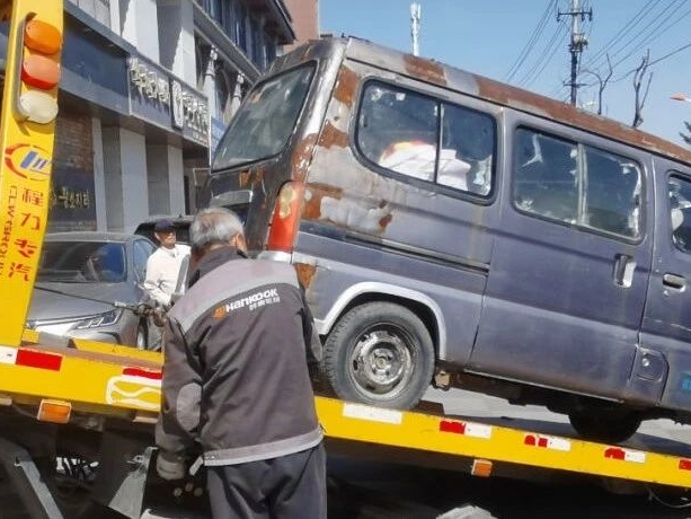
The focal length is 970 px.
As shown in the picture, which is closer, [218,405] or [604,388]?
[218,405]

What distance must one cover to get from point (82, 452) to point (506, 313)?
2.27m

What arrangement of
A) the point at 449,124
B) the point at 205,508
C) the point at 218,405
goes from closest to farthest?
the point at 218,405 < the point at 205,508 < the point at 449,124

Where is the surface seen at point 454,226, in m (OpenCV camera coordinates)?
(0.55, -0.17, 4.98)

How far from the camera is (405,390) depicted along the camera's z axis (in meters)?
4.92

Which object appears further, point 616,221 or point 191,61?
point 191,61

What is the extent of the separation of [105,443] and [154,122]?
17216 mm

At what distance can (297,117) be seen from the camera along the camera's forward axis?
15.9 ft

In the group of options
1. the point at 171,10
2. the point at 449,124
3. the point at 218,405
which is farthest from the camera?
the point at 171,10

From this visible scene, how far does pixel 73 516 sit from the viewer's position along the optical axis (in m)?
4.57

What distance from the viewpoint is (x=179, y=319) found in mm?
3441

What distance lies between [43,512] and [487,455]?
215 cm

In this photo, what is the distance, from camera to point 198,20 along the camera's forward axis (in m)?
26.5

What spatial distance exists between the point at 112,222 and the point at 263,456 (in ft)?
58.4

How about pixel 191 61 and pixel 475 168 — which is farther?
pixel 191 61

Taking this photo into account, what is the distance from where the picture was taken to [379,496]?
5.07 m

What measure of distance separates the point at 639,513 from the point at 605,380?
4.58ft

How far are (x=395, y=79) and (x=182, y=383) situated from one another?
2157mm

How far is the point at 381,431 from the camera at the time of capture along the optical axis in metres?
4.39

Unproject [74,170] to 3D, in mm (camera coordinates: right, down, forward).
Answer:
(-4986, -1632, 17739)

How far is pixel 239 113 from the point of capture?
5.73m

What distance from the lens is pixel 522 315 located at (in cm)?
519

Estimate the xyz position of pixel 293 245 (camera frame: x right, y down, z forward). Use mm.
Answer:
(-243, -66, 4537)
